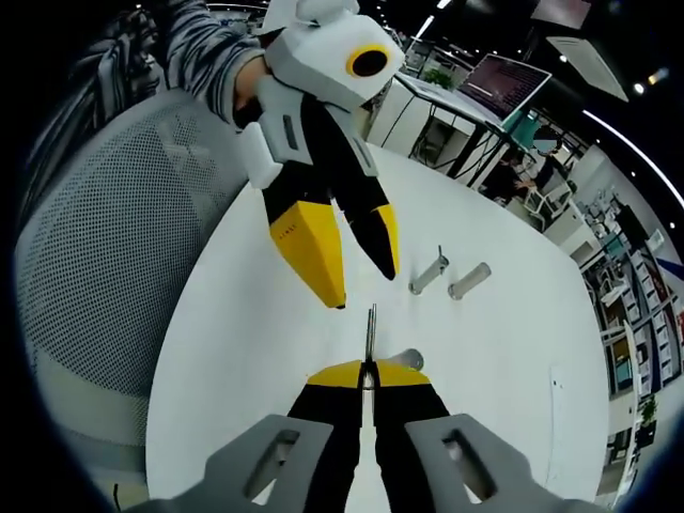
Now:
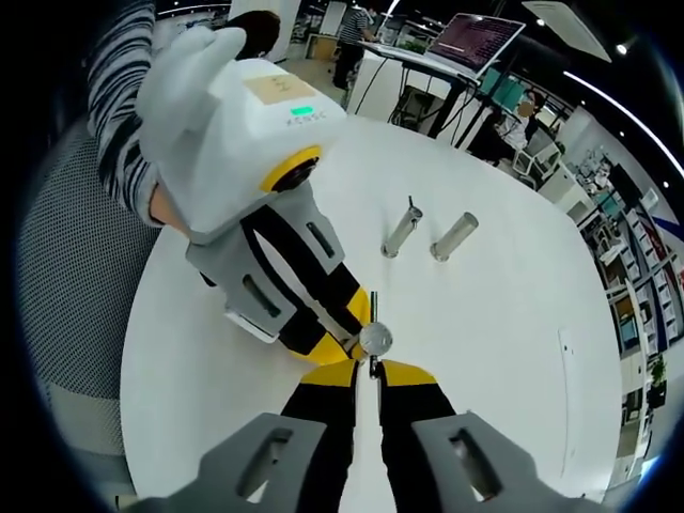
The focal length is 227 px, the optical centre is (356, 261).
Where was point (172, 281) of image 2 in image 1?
[221, 294]
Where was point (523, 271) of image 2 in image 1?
[523, 313]
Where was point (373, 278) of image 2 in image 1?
[401, 311]
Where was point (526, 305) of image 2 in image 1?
[523, 342]
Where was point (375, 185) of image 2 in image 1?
[406, 227]
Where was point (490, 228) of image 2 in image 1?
[499, 272]
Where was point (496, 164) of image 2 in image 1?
[508, 201]
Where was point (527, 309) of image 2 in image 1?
[524, 346]
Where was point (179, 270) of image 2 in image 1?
[228, 285]
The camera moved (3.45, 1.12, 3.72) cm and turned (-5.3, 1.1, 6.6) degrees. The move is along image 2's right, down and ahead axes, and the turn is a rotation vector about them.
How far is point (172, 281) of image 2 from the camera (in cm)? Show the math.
In image 1: (221, 294)
Lens distortion: too large to triangulate
Estimated depth ≈ 15.4 cm
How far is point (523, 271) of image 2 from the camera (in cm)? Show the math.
In image 1: (523, 313)
Lens distortion: too large to triangulate
Estimated depth ≈ 29.2 cm
